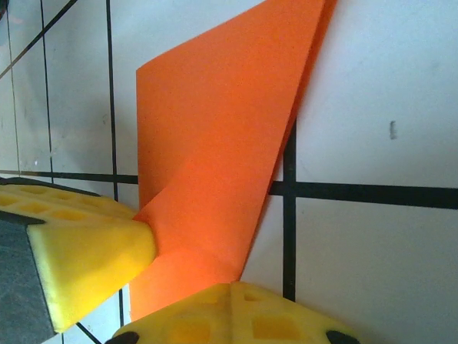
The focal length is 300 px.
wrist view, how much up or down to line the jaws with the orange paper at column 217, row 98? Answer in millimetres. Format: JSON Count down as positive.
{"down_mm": -55}

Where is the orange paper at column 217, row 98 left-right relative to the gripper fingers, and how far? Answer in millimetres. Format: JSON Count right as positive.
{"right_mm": -4}

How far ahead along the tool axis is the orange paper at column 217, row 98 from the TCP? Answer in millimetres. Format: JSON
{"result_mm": 27}

